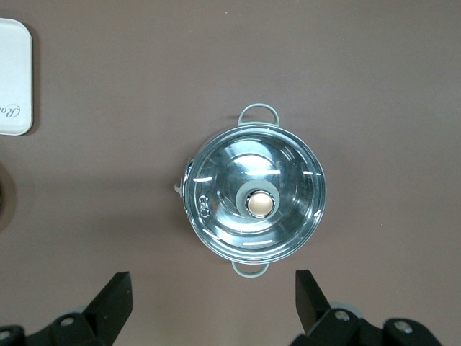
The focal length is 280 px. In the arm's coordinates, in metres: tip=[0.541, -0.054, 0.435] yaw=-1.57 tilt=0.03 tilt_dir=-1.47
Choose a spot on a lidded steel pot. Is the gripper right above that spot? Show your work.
Lidded steel pot: pixel (253, 192)
Where the gripper would land: (219, 181)
Gap right in the image ≈ 0.052 m
Gap up in the image ≈ 0.000 m
Image right, in the arm's axes = (cos(yaw), sin(yaw)) = (cos(-1.57), sin(-1.57)) = (0.001, -1.000)
Image up, in the arm's axes = (-sin(yaw), cos(yaw)) = (1.000, 0.001)
Move = gap right × image right + gap up × image up = 0.052 × (0.001, -1.000) + 0.000 × (1.000, 0.001) = (0.000, -0.052) m
New position = tip + move = (0.541, -0.054) + (0.000, -0.052) = (0.541, -0.106) m
Length of the move = √(0.000² + (-0.052)²) = 0.052 m
Lined up (within 0.02 m)? 0.052 ≥ 0.02, so no
